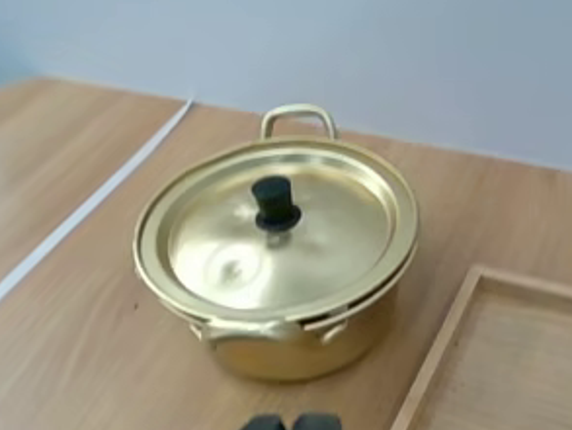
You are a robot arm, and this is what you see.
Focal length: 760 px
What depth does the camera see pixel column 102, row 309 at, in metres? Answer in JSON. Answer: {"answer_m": 0.536}
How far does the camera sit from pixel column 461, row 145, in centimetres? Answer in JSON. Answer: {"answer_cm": 61.0}
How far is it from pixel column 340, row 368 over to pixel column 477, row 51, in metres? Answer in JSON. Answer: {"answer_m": 0.254}
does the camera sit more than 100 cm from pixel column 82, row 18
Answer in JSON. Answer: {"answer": false}
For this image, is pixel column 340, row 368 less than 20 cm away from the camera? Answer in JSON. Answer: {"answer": false}
